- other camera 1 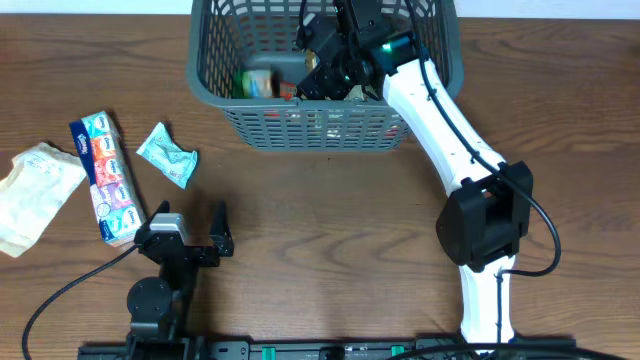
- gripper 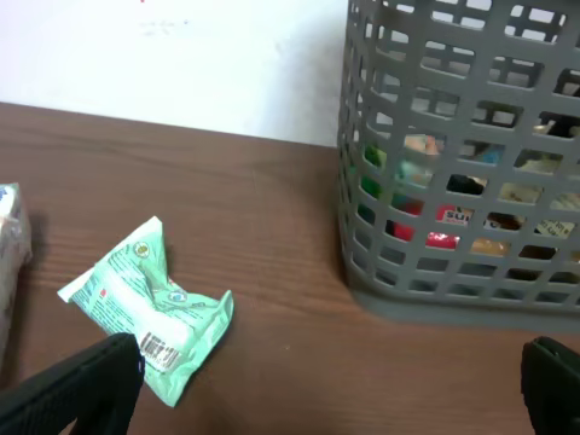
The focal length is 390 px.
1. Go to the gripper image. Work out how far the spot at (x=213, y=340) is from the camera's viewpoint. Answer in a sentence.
From the lens, the spot at (x=213, y=340) is about 10.8 inches away.
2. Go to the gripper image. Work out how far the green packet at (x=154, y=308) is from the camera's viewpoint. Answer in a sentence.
The scene depth at the green packet at (x=154, y=308) is 10.5 inches.
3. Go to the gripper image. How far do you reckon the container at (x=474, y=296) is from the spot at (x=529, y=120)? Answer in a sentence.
The actual distance between the container at (x=474, y=296) and the spot at (x=529, y=120) is close to 6.0 inches.
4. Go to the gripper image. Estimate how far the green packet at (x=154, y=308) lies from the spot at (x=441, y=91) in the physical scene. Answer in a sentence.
The vector from the spot at (x=441, y=91) to the green packet at (x=154, y=308) has a length of 8.7 inches.
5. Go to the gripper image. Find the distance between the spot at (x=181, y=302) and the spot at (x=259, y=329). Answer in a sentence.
Taking depth into account, the spot at (x=181, y=302) and the spot at (x=259, y=329) are 2.5 inches apart.
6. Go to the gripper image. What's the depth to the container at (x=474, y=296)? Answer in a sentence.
The picture puts the container at (x=474, y=296) at a depth of 11.7 inches.
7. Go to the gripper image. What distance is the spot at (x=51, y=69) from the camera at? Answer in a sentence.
From the lens, the spot at (x=51, y=69) is about 23.7 inches away.
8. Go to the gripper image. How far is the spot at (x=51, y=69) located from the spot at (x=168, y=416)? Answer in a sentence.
Measured in 3D, the distance from the spot at (x=51, y=69) to the spot at (x=168, y=416) is 22.0 inches.
